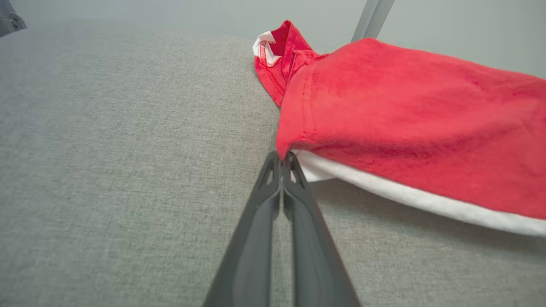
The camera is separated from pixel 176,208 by 0.120m.
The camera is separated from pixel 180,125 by 0.161m.
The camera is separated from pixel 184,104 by 0.178m.
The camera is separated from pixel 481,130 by 0.135m.
